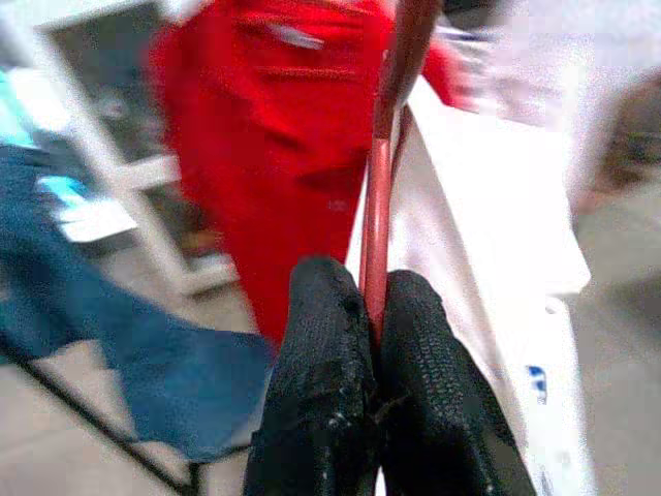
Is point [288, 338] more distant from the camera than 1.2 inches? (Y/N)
Y.

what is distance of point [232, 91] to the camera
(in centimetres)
Roughly 39.1 centimetres from the viewpoint.

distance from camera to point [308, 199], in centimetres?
Maybe 43.8 centimetres.

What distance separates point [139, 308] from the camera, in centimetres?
38.3 centimetres from the camera.

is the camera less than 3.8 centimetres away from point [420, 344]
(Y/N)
N.

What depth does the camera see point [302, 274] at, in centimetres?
Its depth is about 8.4 centimetres.

